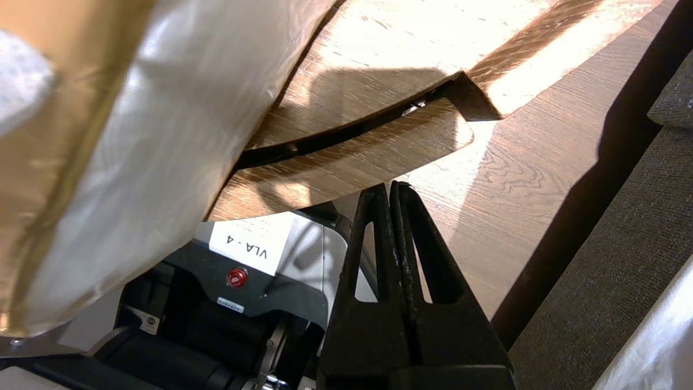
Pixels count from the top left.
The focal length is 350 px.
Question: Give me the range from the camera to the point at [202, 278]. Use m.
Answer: 0.592

